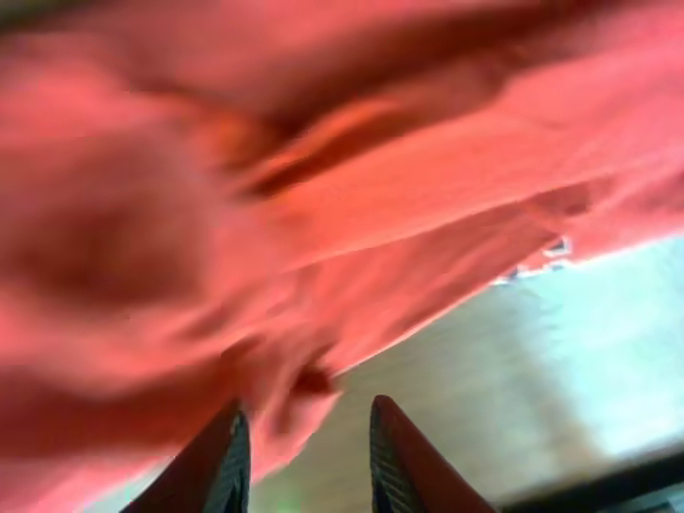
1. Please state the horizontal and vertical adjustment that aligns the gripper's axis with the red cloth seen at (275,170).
left: 0.9 cm; up: 3.8 cm
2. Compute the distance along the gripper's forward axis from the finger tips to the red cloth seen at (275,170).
5.1 cm
